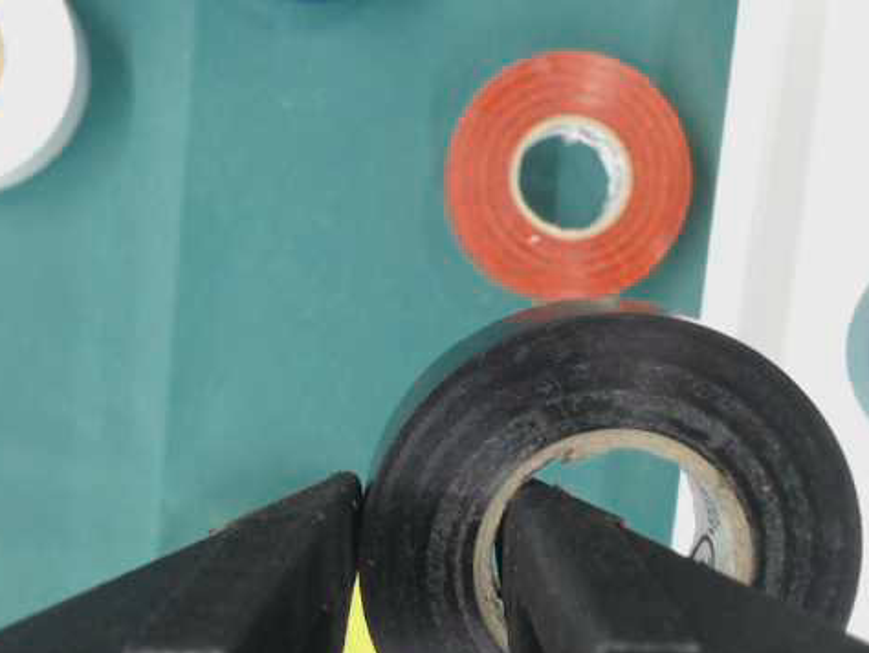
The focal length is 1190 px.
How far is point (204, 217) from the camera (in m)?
0.357
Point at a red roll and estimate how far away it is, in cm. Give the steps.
Position in the image: (576, 96)
Edges: (448, 176), (692, 176)
Size in the image = 692 - 448 = 244 px
Actual size ≈ 7.1 cm
Distance from the camera = focal length · actual size / size in the image = 1190 · 7.1 / 244 = 34.6 cm
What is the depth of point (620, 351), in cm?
14.4
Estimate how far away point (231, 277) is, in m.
0.360
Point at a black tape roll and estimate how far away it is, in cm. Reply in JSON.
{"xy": [560, 380], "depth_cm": 14.4}
